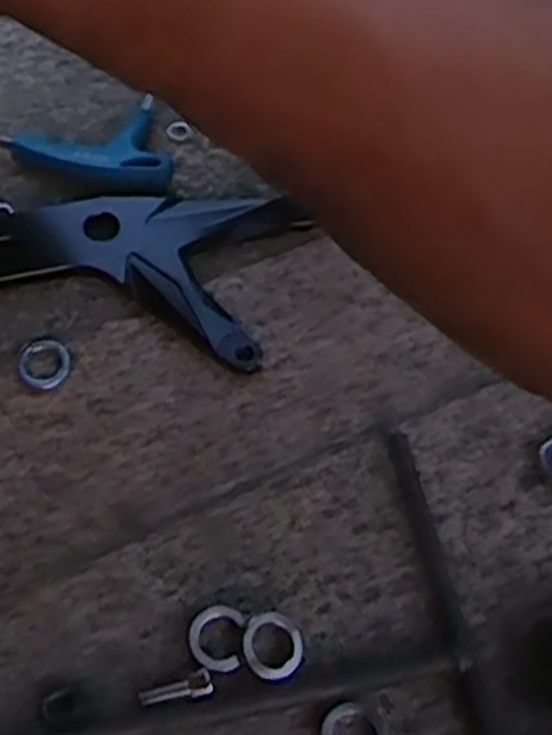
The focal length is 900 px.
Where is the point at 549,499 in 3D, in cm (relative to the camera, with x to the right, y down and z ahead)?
(11.0, 5.3, 37.5)

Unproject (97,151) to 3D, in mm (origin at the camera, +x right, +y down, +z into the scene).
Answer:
(-88, -106, 434)

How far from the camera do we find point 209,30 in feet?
0.635

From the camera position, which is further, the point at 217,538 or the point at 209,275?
the point at 209,275

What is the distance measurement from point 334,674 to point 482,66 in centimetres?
23.2

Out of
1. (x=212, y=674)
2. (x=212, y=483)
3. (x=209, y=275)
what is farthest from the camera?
(x=209, y=275)

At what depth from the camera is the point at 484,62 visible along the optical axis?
18.3cm

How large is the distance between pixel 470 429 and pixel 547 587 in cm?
7.1

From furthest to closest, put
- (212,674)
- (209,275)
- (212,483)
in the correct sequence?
(209,275), (212,483), (212,674)

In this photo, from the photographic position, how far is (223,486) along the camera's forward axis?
36.9 cm

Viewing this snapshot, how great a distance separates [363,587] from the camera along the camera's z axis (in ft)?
1.159

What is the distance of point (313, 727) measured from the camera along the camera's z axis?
327mm

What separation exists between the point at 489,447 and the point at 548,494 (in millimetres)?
30

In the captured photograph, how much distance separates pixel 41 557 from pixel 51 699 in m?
0.055

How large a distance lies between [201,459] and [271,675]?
92 millimetres

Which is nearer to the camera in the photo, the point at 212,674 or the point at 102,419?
the point at 212,674

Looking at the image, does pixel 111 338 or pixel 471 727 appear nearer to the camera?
pixel 471 727

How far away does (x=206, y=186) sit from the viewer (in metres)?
0.443

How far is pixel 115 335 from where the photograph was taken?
1.313 ft

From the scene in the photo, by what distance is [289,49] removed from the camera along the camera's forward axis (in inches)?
7.49

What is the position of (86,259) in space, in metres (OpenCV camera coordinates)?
(-0.088, -0.050, 0.410)

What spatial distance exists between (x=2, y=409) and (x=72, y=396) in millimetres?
31

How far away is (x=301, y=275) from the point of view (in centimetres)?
42.1
